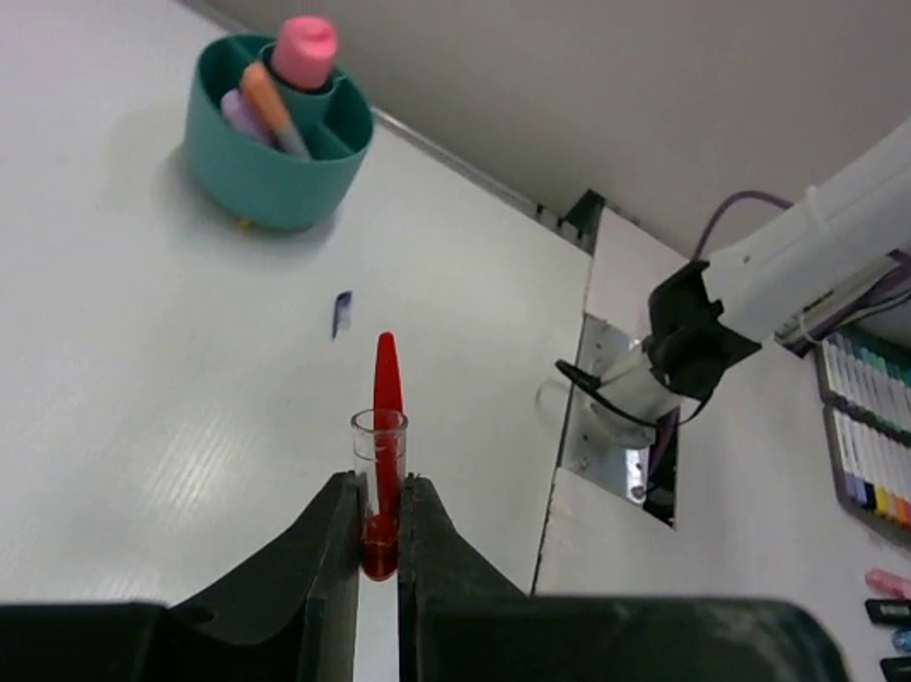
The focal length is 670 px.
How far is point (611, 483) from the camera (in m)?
0.60
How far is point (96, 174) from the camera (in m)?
0.54
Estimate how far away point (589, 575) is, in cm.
54.2
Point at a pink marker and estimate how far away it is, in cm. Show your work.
Position in the image: (304, 55)
Edges: (277, 43), (333, 60)
Apparent span = √((333 − 277)² + (60 − 43)²) = 59 px
True span ≈ 4.2 cm
Depth = focal length × true span ÷ apparent span = 670 × 4.2 ÷ 59 = 47.7 cm
